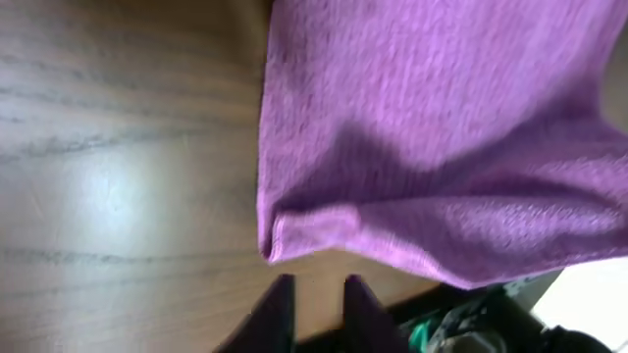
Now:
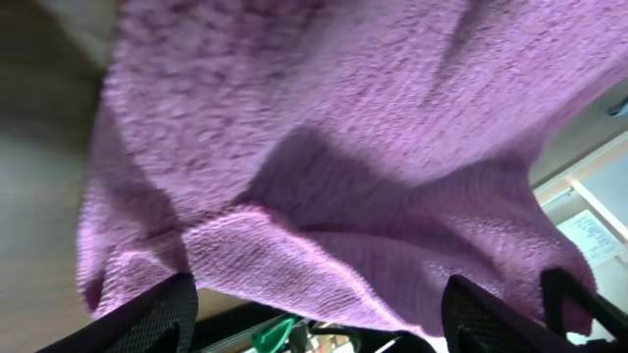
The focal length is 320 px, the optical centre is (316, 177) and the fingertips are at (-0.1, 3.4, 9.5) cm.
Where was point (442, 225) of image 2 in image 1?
[521, 174]
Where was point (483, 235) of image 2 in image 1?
[570, 171]
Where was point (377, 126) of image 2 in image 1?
[404, 100]
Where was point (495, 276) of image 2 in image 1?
[604, 205]
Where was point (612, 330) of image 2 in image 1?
out of view
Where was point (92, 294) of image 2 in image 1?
[266, 250]
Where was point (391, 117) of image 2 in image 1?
[411, 92]
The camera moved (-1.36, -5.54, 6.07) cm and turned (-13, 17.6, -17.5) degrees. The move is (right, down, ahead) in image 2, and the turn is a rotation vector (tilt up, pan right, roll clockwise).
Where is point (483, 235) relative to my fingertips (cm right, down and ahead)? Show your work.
In image 1: (570, 171)
Lens distortion: small
Without the rotation = (570, 171) rotated by (13, -17.6, 17.5) degrees = (442, 157)
Disparity in y = 157 − 235 = -78 px
Pixels from centre = 157 − 177 = -20 px
Depth = (focal length × move down − pixels from centre × move ahead) / disparity = (320 × (-5.54) − (-20) × 6.07) / (-78) = (-1772.8 − (-121.4)) / (-78) = -1651.4 / (-78) = 21.2 cm
Right of the camera = (x − centre x) × depth / focal length = (483 − 316) × 21.2 / 320 = 11.1 cm
Down from the camera = (y − centre y) × depth / focal length = (235 − 177) × 21.2 / 320 = 3.8 cm
From the fingertips = (right, down, depth) − fingertips = (11.1, 3.8, 21.2) − (-0.1, 3.4, 9.5) = (11.2, 0.4, 11.7) cm
Between the fingers? no
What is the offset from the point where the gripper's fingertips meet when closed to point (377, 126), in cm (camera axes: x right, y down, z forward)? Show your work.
In image 1: (404, 100)
Lens distortion: small
Without the rotation = (404, 100) rotated by (13, -17.6, 17.5) degrees = (338, 41)
Disparity in y = 41 − 126 = -85 px
Pixels from centre = 41 − 177 = -136 px
Depth = (focal length × move down − pixels from centre × move ahead) / disparity = (320 × (-5.54) − (-136) × 6.07) / (-85) = (-1772.8 − (-825.52)) / (-85) = -947.28 / (-85) = 11.1 cm
Right of the camera = (x − centre x) × depth / focal length = (377 − 316) × 11.1 / 320 = 2.1 cm
Down from the camera = (y − centre y) × depth / focal length = (126 − 177) × 11.1 / 320 = -1.8 cm
From the fingertips = (right, down, depth) − fingertips = (2.1, -1.8, 11.1) − (-0.1, 3.4, 9.5) = (2.2, -5.2, 1.6) cm
Between the fingers? no
